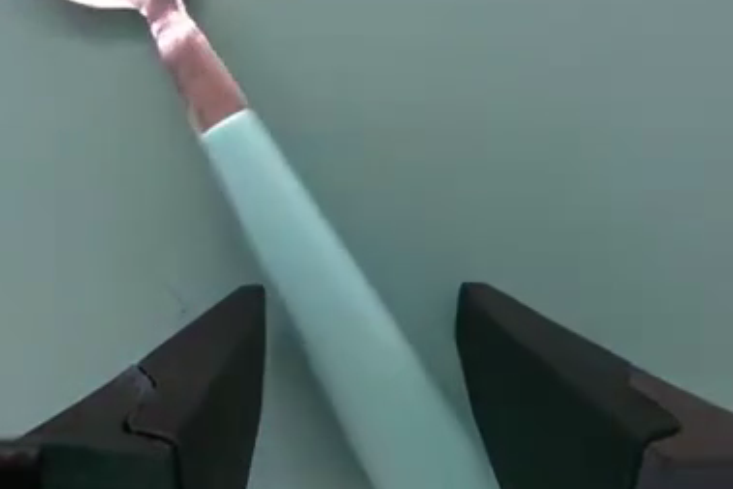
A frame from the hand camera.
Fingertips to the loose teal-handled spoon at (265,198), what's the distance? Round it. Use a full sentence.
The loose teal-handled spoon at (265,198) is located 0.03 m from the end effector's fingertips.
